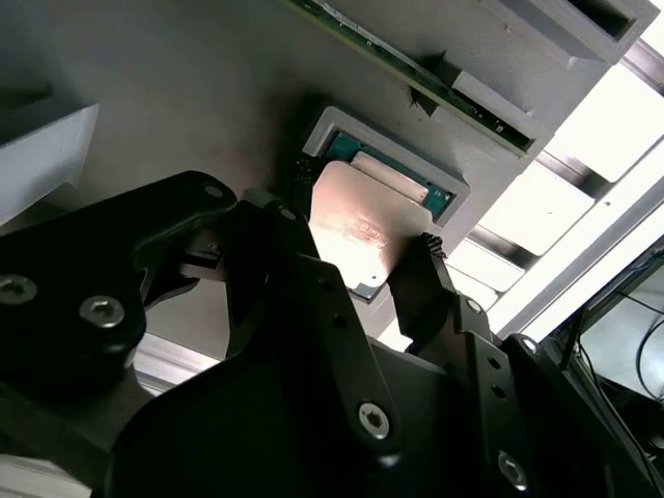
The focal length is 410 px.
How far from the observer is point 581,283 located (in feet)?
0.607

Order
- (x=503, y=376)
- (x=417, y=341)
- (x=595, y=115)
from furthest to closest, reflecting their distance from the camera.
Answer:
(x=595, y=115) > (x=417, y=341) > (x=503, y=376)

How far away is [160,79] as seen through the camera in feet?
0.439

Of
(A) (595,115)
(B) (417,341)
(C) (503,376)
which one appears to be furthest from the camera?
(A) (595,115)

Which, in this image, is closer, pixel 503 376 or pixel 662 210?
pixel 503 376

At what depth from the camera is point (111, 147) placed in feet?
0.480

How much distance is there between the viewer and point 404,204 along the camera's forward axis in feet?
0.457

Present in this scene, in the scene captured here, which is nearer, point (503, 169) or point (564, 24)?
point (564, 24)

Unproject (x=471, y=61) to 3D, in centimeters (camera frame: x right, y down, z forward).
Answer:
(4.5, -5.9, 12.9)

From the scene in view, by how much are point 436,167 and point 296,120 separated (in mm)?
50

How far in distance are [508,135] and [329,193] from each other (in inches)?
2.27

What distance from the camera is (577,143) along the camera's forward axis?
152 millimetres

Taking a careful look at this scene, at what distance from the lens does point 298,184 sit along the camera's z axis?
0.428 ft

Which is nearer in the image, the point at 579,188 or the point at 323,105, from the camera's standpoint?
the point at 323,105

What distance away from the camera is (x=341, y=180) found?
134 mm

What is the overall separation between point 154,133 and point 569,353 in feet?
3.402

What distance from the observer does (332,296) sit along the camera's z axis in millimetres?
87

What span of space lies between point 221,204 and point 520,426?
3.20 inches

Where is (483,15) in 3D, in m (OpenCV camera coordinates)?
(0.046, -0.070, 0.123)

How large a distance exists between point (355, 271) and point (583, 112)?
0.099 meters

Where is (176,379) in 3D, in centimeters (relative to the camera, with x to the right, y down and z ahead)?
(-8.3, 7.2, 22.2)

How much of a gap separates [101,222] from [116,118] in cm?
7.5

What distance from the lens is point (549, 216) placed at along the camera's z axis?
16.8cm
